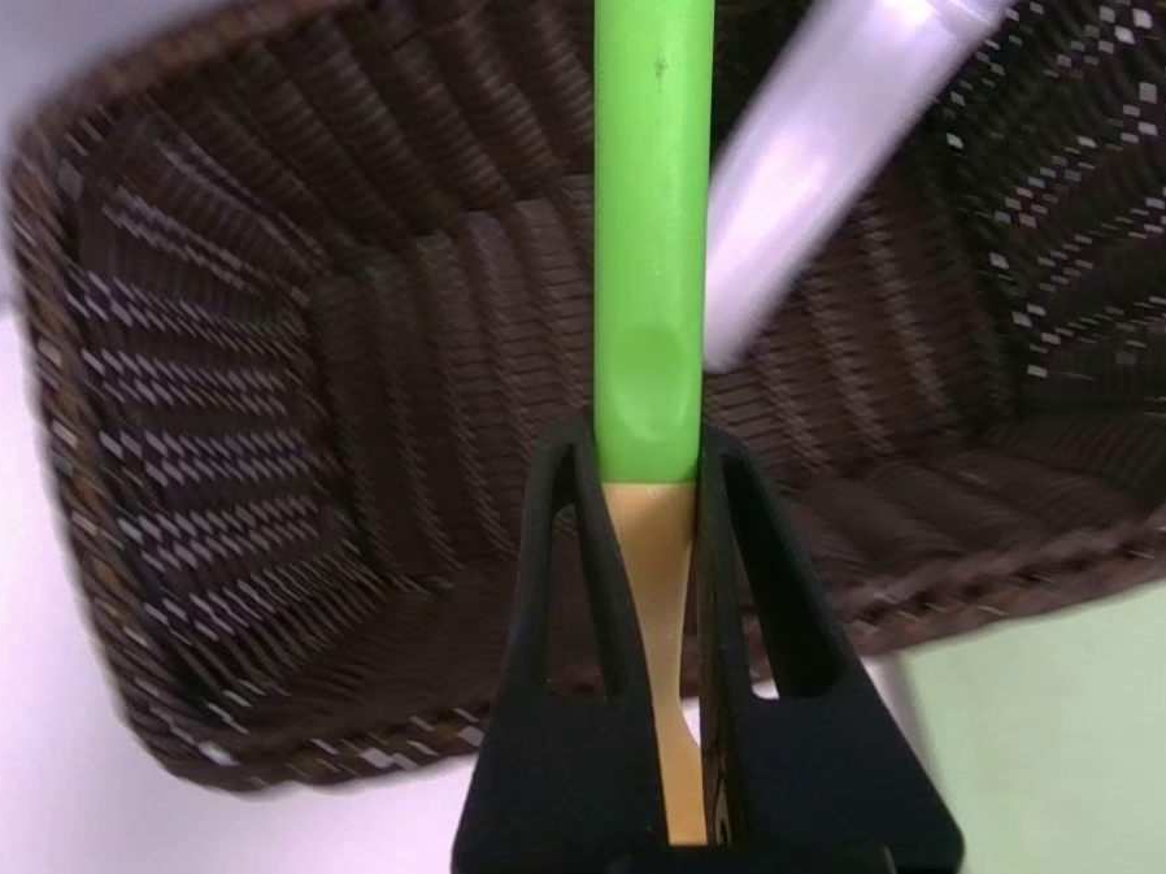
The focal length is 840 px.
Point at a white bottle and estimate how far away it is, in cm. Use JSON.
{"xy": [874, 53], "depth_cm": 20.6}
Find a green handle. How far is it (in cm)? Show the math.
Location: (655, 138)
Edge pixels: (596, 241), (704, 241)
Span in the image = 704 - 596 = 108 px
Actual span ≈ 1.4 cm
Distance from the camera = focal length × actual span / span in the image = 840 × 1.4 / 108 = 10.9 cm
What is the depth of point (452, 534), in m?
0.296
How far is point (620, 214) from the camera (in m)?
0.105
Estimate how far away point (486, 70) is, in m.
0.244
